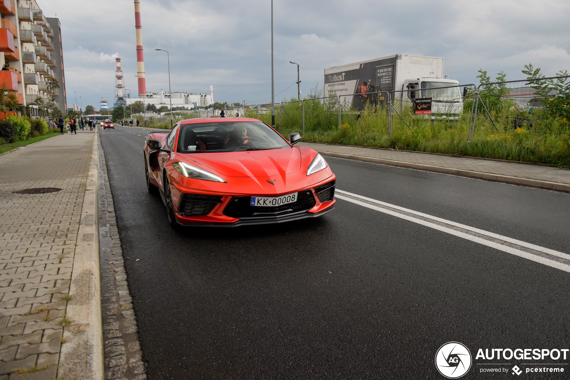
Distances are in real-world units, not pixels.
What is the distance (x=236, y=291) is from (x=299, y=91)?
5068cm

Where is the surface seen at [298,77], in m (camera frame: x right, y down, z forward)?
(1.64, -14.00, 51.81)

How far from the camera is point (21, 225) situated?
4906mm

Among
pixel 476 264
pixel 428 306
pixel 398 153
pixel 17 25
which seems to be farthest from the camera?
pixel 17 25

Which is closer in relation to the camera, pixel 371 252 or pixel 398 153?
pixel 371 252

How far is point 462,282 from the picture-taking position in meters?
3.36

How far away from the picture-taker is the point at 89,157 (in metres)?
13.7

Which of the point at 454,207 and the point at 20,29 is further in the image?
the point at 20,29

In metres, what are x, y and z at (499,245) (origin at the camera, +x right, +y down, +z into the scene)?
(2.18, 0.57, 4.21)

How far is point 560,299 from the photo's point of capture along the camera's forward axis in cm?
299

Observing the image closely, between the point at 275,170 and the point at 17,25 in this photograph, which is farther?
the point at 17,25

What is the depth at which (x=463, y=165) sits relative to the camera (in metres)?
9.92

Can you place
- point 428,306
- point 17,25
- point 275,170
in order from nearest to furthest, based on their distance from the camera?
1. point 428,306
2. point 275,170
3. point 17,25

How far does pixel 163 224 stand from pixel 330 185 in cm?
220

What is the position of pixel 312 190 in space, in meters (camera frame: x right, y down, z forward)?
(0.31, 0.01, 4.61)

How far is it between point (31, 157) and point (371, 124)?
39.8 ft

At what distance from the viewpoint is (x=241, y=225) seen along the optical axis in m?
4.35

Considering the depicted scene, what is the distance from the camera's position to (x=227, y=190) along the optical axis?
4309mm

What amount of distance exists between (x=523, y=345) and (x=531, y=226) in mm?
3010

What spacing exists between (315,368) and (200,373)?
2.07ft

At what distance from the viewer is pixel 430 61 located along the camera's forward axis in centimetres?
1973

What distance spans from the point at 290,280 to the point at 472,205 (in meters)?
3.85

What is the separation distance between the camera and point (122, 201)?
7.01 m
